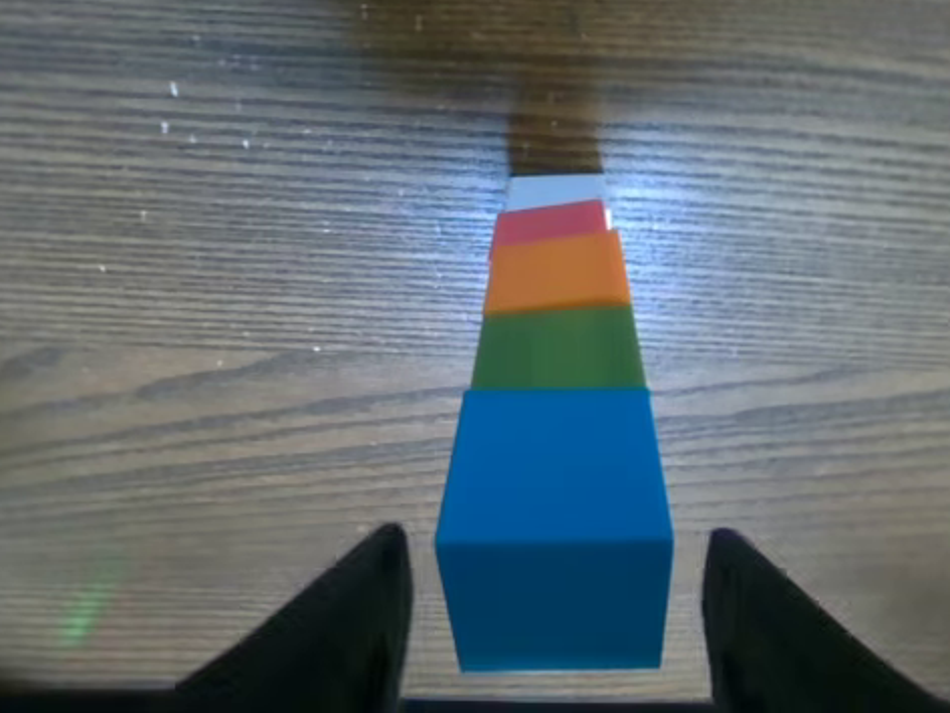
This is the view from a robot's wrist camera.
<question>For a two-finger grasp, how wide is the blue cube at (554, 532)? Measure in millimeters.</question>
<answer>The estimated width of the blue cube at (554, 532) is 27 mm.</answer>
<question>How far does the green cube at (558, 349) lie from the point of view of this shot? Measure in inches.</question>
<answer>Relative to the camera, the green cube at (558, 349) sits at a depth of 4.1 in.</answer>
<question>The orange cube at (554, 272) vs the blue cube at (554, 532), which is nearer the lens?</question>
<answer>Between the blue cube at (554, 532) and the orange cube at (554, 272), the nearer to the camera turns out to be the blue cube.</answer>
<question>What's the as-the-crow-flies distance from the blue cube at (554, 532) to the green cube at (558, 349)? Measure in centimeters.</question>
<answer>A string stretched from the blue cube at (554, 532) to the green cube at (558, 349) would measure 3.5 cm.</answer>
